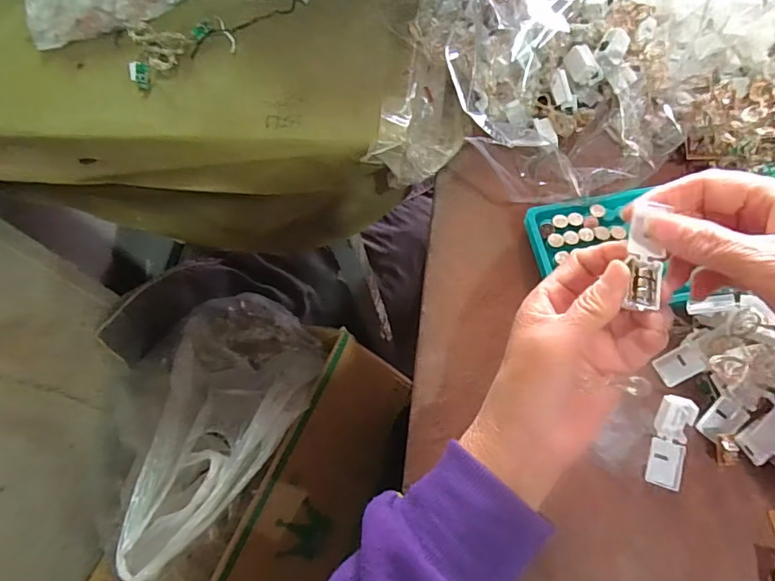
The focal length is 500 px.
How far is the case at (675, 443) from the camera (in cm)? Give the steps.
Endpoints: (681, 396), (658, 487)
Real span ≈ 5.9 cm
Span in pixels = √((681 − 658)² + (487 − 396)²) = 94 px
Depth = focal length × real span / span in pixels = 500 × 5.9 / 94 = 31.4 cm
